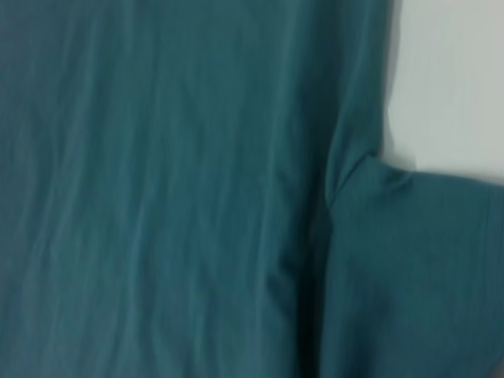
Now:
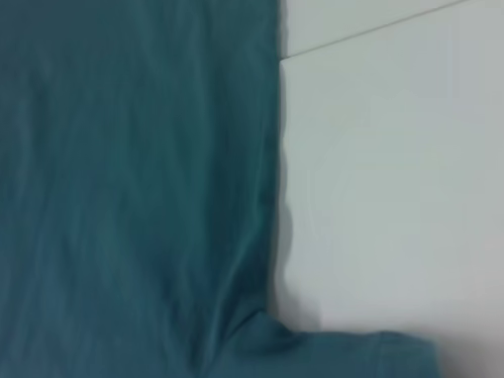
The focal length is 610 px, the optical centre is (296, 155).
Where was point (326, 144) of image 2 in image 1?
out of view
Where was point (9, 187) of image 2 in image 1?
[120, 37]
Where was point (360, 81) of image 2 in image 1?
out of view
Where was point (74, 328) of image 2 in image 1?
[205, 166]
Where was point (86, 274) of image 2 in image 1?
[210, 113]
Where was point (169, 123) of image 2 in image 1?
out of view
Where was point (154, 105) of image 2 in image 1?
out of view
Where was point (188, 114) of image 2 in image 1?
out of view
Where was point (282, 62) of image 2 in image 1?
out of view
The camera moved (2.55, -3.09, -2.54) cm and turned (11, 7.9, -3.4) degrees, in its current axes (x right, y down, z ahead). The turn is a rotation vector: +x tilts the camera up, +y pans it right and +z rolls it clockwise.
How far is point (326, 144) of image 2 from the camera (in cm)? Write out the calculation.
Same point in image 1: out of view, so can't triangulate
Depth ≈ 32.6 cm
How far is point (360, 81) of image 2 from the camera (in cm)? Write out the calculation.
Same point in image 1: out of view, so can't triangulate
Depth ≈ 33.9 cm
